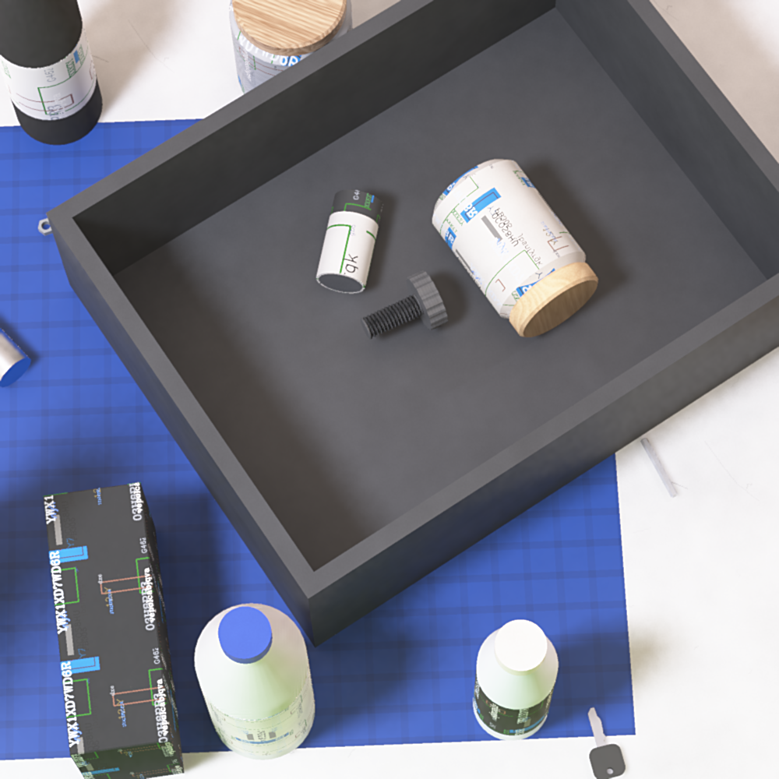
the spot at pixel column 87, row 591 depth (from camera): 1.53 m
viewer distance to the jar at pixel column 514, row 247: 1.64 m
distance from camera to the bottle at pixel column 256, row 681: 1.45 m
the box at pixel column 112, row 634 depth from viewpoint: 1.53 m
